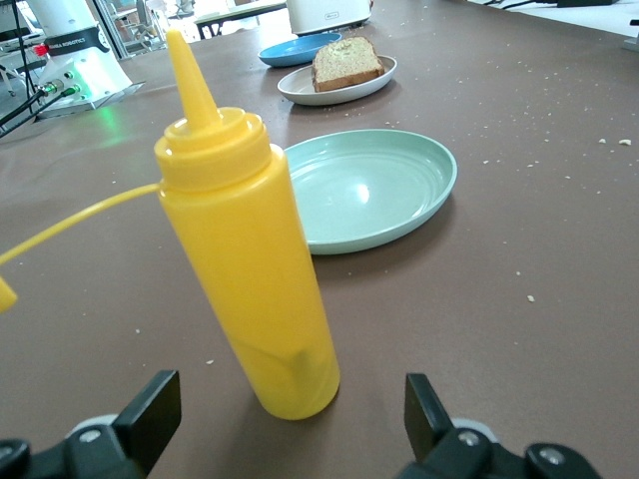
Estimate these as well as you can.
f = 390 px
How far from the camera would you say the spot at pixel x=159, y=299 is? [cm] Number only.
30.1
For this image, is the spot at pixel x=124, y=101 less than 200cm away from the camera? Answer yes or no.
yes
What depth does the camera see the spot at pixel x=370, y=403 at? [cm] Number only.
20.0
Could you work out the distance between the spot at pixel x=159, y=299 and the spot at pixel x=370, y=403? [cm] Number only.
18.7
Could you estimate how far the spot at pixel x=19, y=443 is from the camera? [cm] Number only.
10.1
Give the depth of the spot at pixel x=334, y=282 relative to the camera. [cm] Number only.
27.8
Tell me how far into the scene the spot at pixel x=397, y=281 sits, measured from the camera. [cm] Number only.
26.6
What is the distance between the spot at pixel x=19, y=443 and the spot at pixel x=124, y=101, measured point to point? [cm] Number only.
94.2
